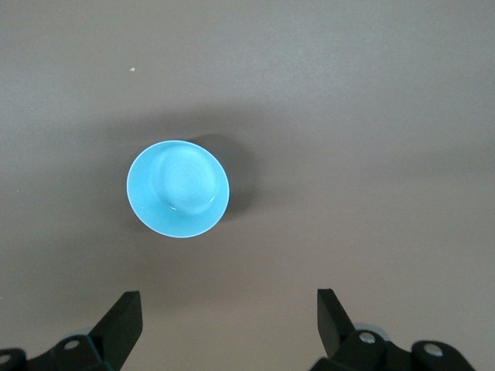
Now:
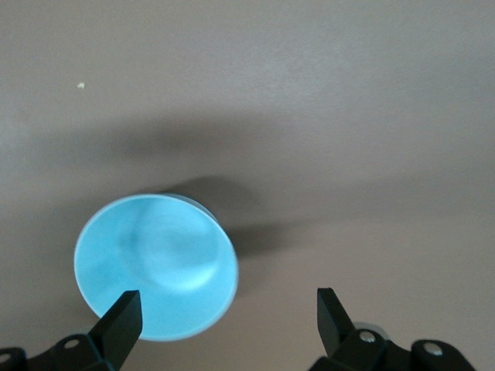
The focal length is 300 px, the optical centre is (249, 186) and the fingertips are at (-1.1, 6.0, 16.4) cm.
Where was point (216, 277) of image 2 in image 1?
[215, 203]
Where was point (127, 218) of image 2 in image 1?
[158, 158]
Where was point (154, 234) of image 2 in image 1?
[175, 171]
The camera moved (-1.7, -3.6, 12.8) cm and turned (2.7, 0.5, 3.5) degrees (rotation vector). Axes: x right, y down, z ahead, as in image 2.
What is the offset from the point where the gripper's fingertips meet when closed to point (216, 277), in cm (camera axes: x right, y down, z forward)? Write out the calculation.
Same point in image 1: (215, 203)
Lens distortion: small
Without the rotation = (215, 203) rotated by (-2.7, -0.5, -3.5) degrees = (214, 219)
Disparity in y = 219 - 277 = -58 px
Pixels from centre = 219 - 186 = 33 px
Depth = (focal length * move down - pixels from centre * move ahead) / disparity = (300 * (-3.6) - 33 * 12.8) / (-58) = (-1080 - 422.4) / (-58) = -1502.4 / (-58) = 25.9 cm
Right of the camera = (x - centre x) * depth / focal length = (216 - 249) * 25.9 / 300 = -2.8 cm
Down from the camera = (y - centre y) * depth / focal length = (277 - 186) * 25.9 / 300 = 7.9 cm
From the fingertips = (right, down, depth) - fingertips = (-2.8, 7.9, 25.9) - (-1.1, 6.0, 16.4) = (-1.7, 1.9, 9.5) cm
Is that point where the fingertips would close? no
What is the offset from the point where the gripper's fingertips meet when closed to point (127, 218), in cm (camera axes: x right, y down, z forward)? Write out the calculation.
Same point in image 1: (158, 158)
Lens distortion: small
Without the rotation = (158, 158) rotated by (-2.7, -0.5, -3.5) degrees = (154, 178)
Disparity in y = 178 - 218 = -40 px
Pixels from centre = 178 - 186 = -8 px
Depth = (focal length * move down - pixels from centre * move ahead) / disparity = (300 * (-3.6) - (-8) * 12.8) / (-40) = (-1080 - (-102.4)) / (-40) = -977.6 / (-40) = 24.4 cm
Right of the camera = (x - centre x) * depth / focal length = (127 - 249) * 24.4 / 300 = -9.9 cm
Down from the camera = (y - centre y) * depth / focal length = (218 - 186) * 24.4 / 300 = 2.6 cm
From the fingertips = (right, down, depth) - fingertips = (-9.9, 2.6, 24.4) - (-1.1, 6.0, 16.4) = (-8.8, -3.4, 8.0) cm
Is that point where the fingertips would close? no
